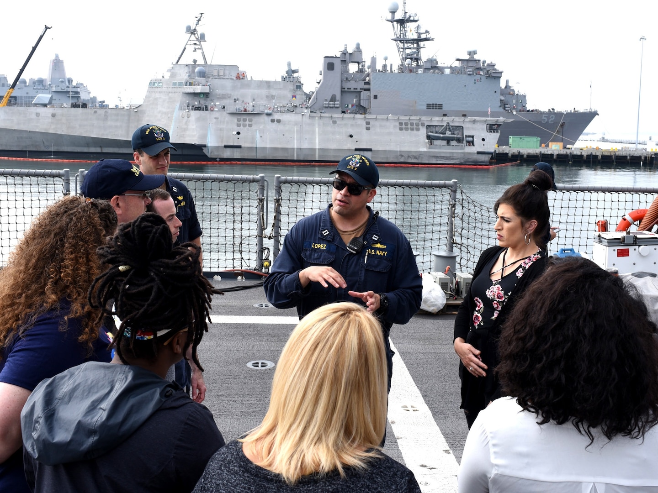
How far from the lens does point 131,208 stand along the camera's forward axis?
2774mm

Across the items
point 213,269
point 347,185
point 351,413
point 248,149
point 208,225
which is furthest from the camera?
point 248,149

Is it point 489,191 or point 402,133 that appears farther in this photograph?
point 402,133

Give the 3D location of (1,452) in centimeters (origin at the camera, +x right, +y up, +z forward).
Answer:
(-92, -58, 162)

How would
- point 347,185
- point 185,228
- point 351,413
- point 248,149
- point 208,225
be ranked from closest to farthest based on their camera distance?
1. point 351,413
2. point 347,185
3. point 185,228
4. point 208,225
5. point 248,149

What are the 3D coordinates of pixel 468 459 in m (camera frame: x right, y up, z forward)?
(0.36, -0.56, 1.54)

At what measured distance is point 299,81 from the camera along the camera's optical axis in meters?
50.0

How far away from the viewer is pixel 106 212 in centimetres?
204

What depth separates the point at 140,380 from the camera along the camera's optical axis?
139 centimetres

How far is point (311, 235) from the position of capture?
293cm

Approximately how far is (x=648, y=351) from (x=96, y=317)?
1.50m

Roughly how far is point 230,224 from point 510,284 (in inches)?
612

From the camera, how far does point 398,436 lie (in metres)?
3.49

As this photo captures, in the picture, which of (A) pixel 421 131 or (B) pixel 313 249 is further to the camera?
(A) pixel 421 131

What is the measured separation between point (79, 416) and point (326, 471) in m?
0.57

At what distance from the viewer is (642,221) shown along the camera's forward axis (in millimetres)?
5428

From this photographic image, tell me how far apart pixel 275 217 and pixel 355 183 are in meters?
4.17

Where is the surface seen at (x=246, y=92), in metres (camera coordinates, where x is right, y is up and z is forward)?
(-6.84, 12.67, 48.16)

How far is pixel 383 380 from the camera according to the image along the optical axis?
1.37 meters

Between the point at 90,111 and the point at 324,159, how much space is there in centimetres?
1912

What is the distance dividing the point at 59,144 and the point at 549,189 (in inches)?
1943

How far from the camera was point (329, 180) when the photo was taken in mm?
6441
